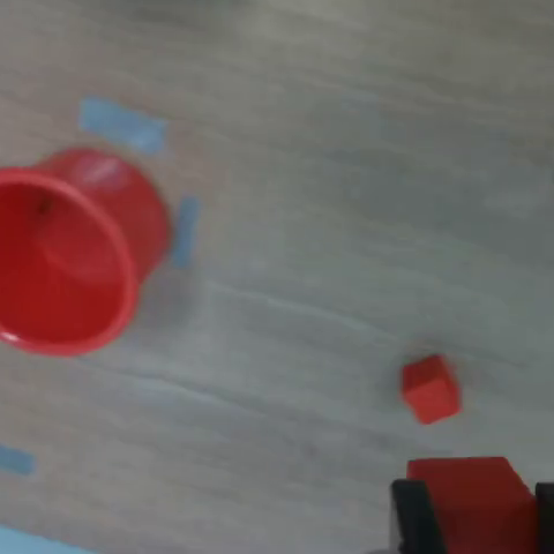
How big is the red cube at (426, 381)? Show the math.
Actual size ≈ 3.4 cm
Edge pixels: (419, 361), (441, 418)
Size in the image = √((441 - 419)² + (418 - 361)²) = 61 px
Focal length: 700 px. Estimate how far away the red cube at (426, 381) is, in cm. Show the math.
Depth = focal length × actual size / size in the image = 700 × 3.4 / 61 = 39.0 cm
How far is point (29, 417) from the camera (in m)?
0.463
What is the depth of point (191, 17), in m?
0.345
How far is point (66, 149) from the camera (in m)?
0.377
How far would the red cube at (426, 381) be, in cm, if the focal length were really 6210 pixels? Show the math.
Depth = focal length × actual size / size in the image = 6210 × 3.4 / 61 = 346.1 cm
